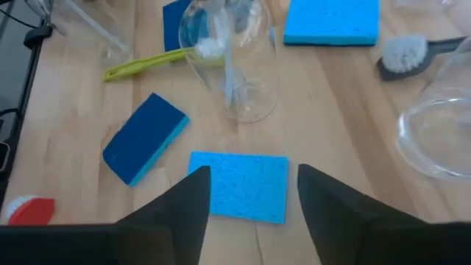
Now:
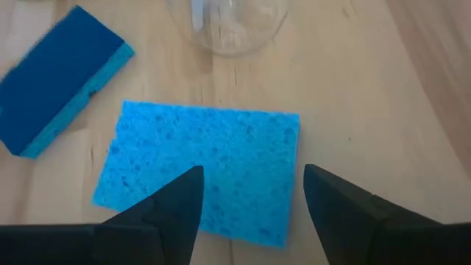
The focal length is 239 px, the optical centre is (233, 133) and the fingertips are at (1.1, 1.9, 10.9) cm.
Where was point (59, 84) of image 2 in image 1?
[148, 141]
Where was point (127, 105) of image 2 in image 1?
[193, 154]
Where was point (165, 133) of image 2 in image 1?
[217, 169]
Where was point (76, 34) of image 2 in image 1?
[155, 110]
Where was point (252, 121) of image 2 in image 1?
[263, 161]
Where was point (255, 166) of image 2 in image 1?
[266, 184]
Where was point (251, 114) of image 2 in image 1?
[262, 157]
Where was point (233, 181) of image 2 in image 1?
[255, 192]
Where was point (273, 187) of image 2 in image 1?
[276, 194]
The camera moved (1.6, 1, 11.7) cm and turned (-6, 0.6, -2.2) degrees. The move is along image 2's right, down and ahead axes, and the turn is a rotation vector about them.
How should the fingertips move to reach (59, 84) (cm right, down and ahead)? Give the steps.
In image 1: (148, 141)
Lens distortion: small
Without the rotation = (148, 141) rotated by (6, -0.6, 2.2) degrees = (145, 113)
Disparity in x = 145 − 59 = 86 px
Pixels from centre = 145 − 233 = -88 px
Depth = (focal length × move right − pixels from centre × move ahead) / disparity = (239 × 1.6 − (-88) × 11.7) / 86 = (382.4 − (-1029.6)) / 86 = 1412 / 86 = 16.4 cm
Right of the camera ≈ -12.1 cm
Down from the camera ≈ -3.4 cm
Offset = (right, down, depth) − fingertips = (-12.1, -3.4, 16.4) − (1.1, 1.9, 10.9) = (-13.2, -5.3, 5.5) cm
Is that point where the fingertips would close? no
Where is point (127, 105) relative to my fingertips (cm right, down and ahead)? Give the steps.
In image 1: (193, 154)
Lens distortion: small
Without the rotation = (193, 154) rotated by (6, -0.6, 2.2) degrees = (190, 127)
Disparity in x = 190 − 127 = 63 px
Pixels from centre = 190 − 233 = -43 px
Depth = (focal length × move right − pixels from centre × move ahead) / disparity = (239 × 1.6 − (-43) × 11.7) / 63 = (382.4 − (-503.1)) / 63 = 885.5 / 63 = 14.1 cm
Right of the camera = (x − centre x) × depth / focal length = (127 − 233) × 14.1 / 239 = -6.3 cm
Down from the camera = (y − centre y) × depth / focal length = (105 − 133) × 14.1 / 239 = -1.7 cm
Offset = (right, down, depth) − fingertips = (-6.3, -1.7, 14.1) − (1.1, 1.9, 10.9) = (-7.4, -3.6, 3.2) cm
Is that point where the fingertips would close? no
